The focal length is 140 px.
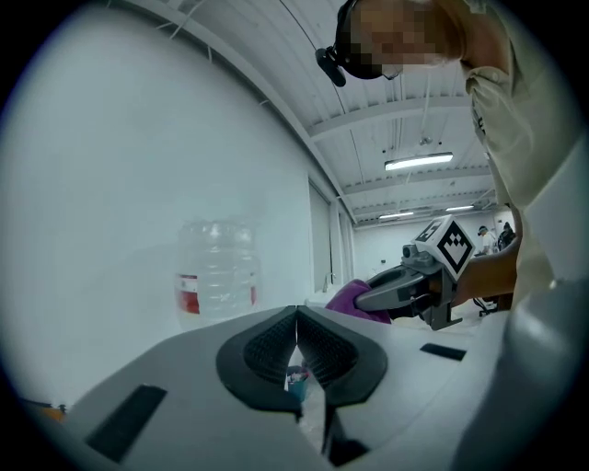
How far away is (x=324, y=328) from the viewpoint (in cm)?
7.1

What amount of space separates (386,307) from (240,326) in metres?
0.17

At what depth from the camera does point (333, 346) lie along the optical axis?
0.06 meters

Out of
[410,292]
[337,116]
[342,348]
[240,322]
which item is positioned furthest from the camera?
[337,116]

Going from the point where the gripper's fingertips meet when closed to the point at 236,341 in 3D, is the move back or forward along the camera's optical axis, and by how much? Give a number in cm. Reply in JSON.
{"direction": "back", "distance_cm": 5.2}

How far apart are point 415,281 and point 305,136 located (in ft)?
6.30

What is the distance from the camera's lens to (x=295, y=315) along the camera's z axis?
9.7cm

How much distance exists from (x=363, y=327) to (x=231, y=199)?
80.4 centimetres

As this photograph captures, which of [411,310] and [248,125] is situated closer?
[411,310]

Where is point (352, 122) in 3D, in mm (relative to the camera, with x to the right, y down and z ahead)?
(711, -1377, 1331)

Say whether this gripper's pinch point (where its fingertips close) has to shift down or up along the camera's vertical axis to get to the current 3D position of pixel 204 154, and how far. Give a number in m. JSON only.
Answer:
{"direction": "up", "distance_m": 0.478}

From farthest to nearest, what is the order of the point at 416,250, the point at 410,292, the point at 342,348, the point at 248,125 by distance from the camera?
the point at 248,125 > the point at 416,250 > the point at 410,292 > the point at 342,348

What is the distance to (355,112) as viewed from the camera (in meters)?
1.29

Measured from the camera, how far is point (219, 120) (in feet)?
2.12

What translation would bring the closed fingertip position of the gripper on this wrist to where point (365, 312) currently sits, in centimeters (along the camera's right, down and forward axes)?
(9.3, 5.3, 5.7)

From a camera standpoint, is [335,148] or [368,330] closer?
[368,330]

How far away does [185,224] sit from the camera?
19.76 inches

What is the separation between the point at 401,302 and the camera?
138 millimetres

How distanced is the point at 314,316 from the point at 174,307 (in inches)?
25.33

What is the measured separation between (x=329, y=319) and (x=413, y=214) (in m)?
4.49

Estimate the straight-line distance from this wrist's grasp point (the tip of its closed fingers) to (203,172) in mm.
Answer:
754

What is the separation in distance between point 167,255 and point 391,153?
3.03 metres

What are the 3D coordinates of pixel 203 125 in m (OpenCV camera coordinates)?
(-0.489, -0.608, 0.562)

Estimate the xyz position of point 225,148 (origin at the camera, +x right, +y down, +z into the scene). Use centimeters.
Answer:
(-40.0, -51.7, 68.9)

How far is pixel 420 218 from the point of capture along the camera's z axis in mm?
3013

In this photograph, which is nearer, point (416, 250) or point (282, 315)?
point (282, 315)

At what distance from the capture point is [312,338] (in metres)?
0.08
